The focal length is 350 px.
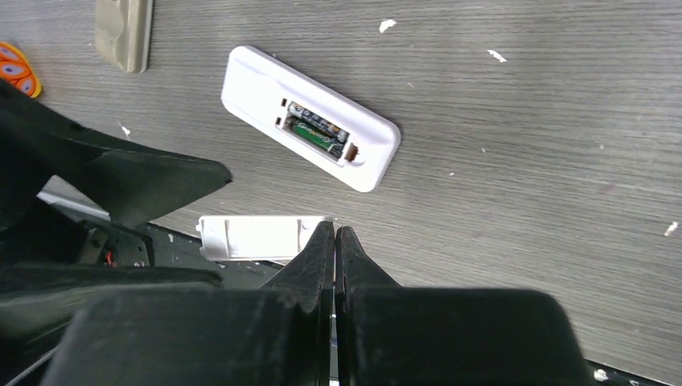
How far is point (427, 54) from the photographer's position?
19.8cm

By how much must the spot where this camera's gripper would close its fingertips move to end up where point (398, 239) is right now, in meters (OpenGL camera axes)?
(0.043, -0.015, -0.098)

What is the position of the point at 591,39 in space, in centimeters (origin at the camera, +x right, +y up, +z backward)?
(11.9, 7.4, -16.4)

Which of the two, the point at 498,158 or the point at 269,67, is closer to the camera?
the point at 498,158

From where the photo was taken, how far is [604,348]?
0.688 ft

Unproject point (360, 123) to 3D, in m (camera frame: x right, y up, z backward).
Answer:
(0.011, 0.043, -0.209)

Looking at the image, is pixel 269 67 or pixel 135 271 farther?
pixel 269 67

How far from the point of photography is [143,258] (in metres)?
0.389

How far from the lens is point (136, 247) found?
0.388m

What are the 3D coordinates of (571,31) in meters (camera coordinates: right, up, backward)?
(0.110, 0.079, -0.166)

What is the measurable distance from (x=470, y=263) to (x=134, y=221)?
8.45 inches

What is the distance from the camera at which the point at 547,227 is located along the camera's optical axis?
20.1 cm

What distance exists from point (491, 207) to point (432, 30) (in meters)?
0.109

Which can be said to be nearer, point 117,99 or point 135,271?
point 135,271

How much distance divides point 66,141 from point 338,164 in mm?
145

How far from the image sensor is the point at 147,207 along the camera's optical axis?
207 millimetres

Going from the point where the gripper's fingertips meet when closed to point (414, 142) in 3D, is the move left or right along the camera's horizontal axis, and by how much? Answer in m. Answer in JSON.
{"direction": "right", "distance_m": 0.048}

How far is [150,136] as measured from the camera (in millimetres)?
328

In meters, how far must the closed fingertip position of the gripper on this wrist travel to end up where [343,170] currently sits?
0.082

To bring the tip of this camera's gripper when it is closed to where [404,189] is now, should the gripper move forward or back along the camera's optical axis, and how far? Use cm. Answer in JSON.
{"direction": "forward", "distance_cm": 8.3}

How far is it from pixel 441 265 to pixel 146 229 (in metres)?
0.318

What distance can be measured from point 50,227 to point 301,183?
6.02 inches

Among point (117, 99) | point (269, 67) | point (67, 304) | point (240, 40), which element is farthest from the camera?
point (117, 99)

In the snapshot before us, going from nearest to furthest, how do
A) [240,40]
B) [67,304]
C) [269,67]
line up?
[67,304], [269,67], [240,40]

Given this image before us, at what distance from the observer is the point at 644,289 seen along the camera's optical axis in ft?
0.623

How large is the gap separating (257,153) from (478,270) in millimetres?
184

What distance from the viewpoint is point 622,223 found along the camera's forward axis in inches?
7.24
